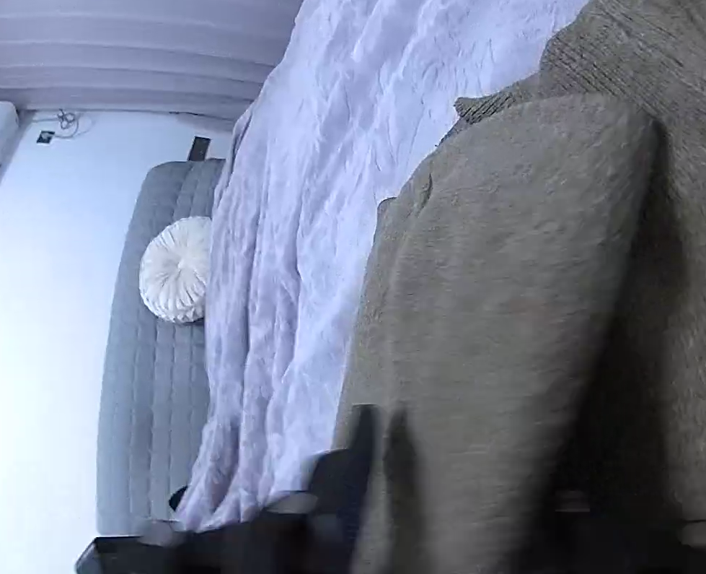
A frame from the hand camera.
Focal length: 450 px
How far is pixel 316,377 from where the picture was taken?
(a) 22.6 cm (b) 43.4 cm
b
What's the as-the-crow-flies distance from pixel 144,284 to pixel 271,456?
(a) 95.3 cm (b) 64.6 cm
a
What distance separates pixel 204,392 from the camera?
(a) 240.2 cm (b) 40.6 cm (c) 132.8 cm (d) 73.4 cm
c
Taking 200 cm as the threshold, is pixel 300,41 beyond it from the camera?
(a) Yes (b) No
b
